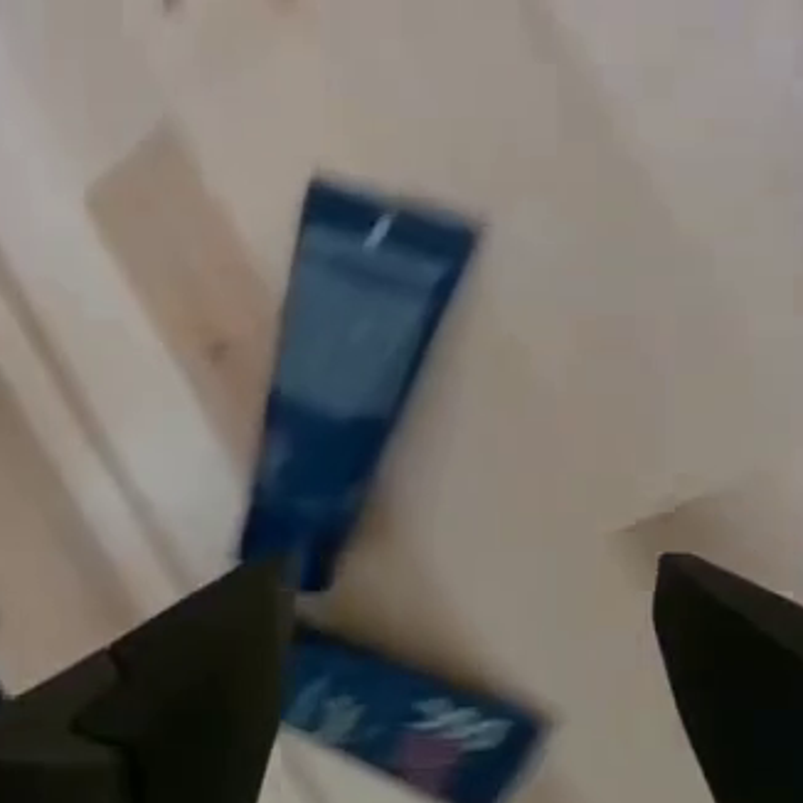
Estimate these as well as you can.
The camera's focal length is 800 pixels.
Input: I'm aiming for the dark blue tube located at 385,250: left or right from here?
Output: left
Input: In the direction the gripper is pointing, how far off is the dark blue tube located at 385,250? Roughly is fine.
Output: 4 inches
